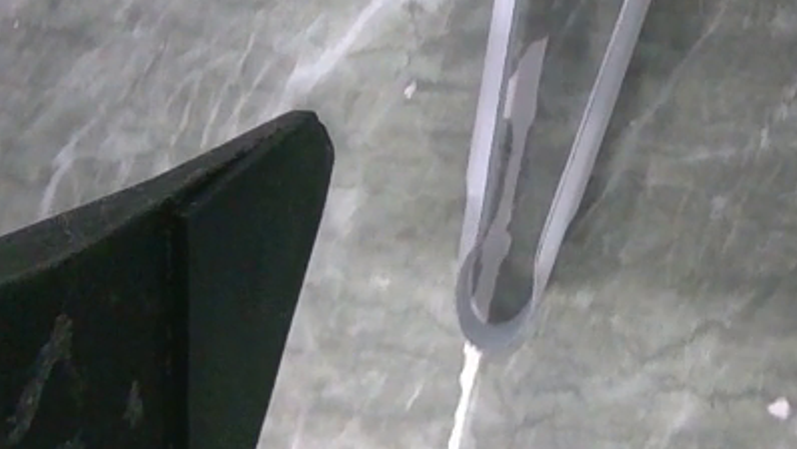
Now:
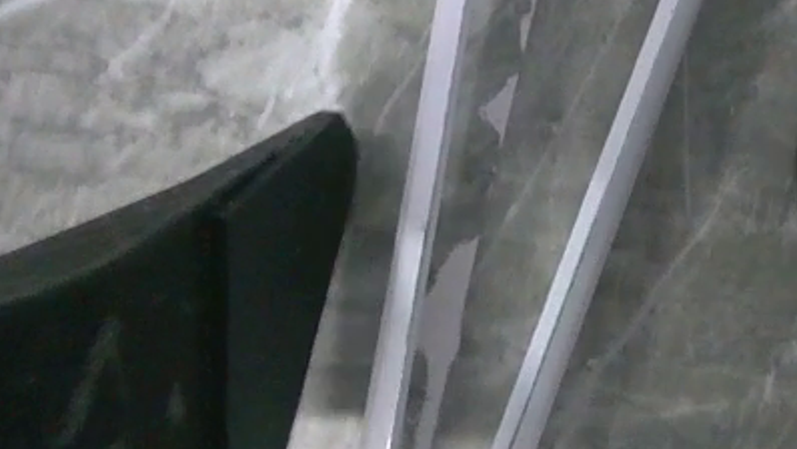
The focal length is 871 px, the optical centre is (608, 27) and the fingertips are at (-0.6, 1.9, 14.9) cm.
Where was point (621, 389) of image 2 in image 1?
[654, 141]
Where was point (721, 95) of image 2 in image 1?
out of view
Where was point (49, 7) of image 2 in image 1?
out of view
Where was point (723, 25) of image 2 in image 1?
out of view
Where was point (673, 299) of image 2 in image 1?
[692, 77]
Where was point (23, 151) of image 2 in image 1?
out of view
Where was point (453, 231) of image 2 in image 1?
[529, 33]
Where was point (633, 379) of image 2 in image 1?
[663, 135]
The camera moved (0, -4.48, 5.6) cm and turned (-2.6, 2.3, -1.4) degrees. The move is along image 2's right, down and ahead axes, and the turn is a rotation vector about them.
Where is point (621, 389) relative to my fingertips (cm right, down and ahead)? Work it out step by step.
In image 1: (654, 141)
Lens distortion: small
Without the rotation = (654, 141) rotated by (2.6, -2.3, 1.4) degrees = (617, 102)
Shift in y = 102 - 389 = -287 px
Pixels from centre = 102 - 27 = 75 px
Depth = (focal length × move down - pixels from centre × move ahead) / shift = (871 × (-4.48) - 75 × 5.6) / (-287) = (-3902.08 - 420) / (-287) = -4322.08 / (-287) = 15.1 cm
Right of the camera = (x - centre x) × depth / focal length = (621 - 608) × 15.1 / 871 = 0.2 cm
Down from the camera = (y - centre y) × depth / focal length = (389 - 27) × 15.1 / 871 = 6.3 cm
Offset = (right, down, depth) - fingertips = (0.2, 6.3, 15.1) - (-0.6, 1.9, 14.9) = (0.8, 4.4, 0.2) cm
Between the fingers? no
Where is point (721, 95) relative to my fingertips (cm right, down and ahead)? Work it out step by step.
In image 1: out of view, so can't triangulate
Depth ≈ 15.6 cm
Right of the camera = (x - centre x) × depth / focal length = (721 - 608) × 15.6 / 871 = 2.0 cm
Down from the camera = (y - centre y) × depth / focal length = (95 - 27) × 15.6 / 871 = 1.2 cm
Offset = (right, down, depth) - fingertips = (2.0, 1.2, 15.6) - (-0.6, 1.9, 14.9) = (2.6, -0.7, 0.7) cm
Between the fingers? maybe
